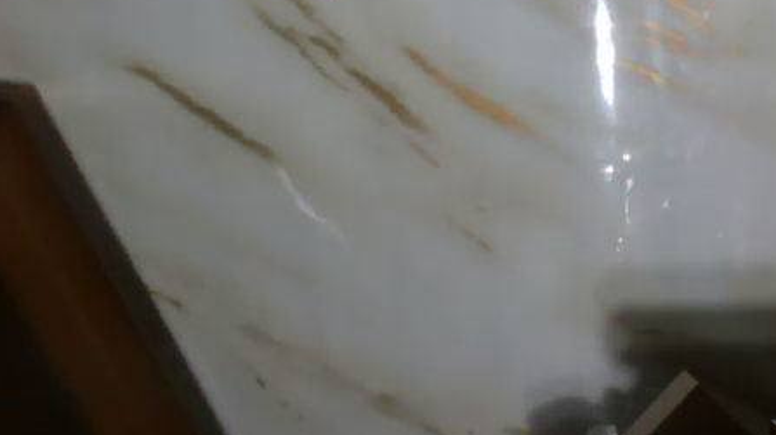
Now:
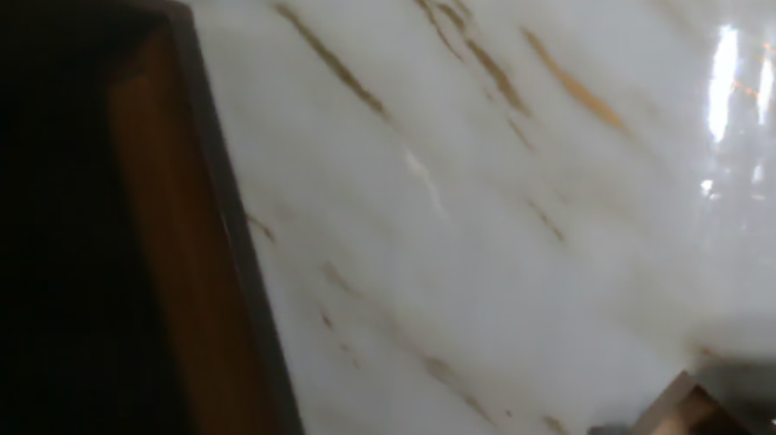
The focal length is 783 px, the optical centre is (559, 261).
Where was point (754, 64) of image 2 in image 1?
[640, 45]
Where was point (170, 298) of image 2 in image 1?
[86, 395]
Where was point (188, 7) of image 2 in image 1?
[32, 86]
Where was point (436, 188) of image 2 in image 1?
[346, 224]
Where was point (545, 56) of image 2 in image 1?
[431, 70]
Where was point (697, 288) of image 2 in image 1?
[628, 273]
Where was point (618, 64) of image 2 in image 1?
[507, 66]
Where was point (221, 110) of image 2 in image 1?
[95, 186]
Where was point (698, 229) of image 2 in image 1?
[618, 215]
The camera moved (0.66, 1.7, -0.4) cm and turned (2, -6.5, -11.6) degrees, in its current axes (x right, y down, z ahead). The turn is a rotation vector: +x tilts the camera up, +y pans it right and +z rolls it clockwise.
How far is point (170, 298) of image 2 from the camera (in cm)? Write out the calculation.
Same point in image 1: (86, 395)
Lens distortion: small
Corrected for the turn = (86, 395) rotated by (-2, 6.5, 11.6) degrees = (179, 330)
Disparity in y = 330 − 298 = 32 px
Pixels from centre = 330 − 261 = 69 px
Depth = (focal length × move down − pixels from centre × move ahead) ÷ disparity = (783 × 1.7 − 69 × (-0.4)) ÷ 32 = (1331.1 − (-27.6)) ÷ 32 = 1358.7 ÷ 32 = 42.5 cm
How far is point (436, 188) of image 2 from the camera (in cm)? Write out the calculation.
Same point in image 1: (346, 224)
Lens distortion: small
Corrected for the turn = (346, 224) rotated by (-2, 6.5, 11.6) degrees = (447, 220)
Disparity in y = 220 − 188 = 32 px
Pixels from centre = 220 − 261 = -41 px
Depth = (focal length × move down − pixels from centre × move ahead) ÷ disparity = (783 × 1.7 − (-41) × (-0.4)) ÷ 32 = (1331.1 − 16.4) ÷ 32 = 1314.7 ÷ 32 = 41.1 cm
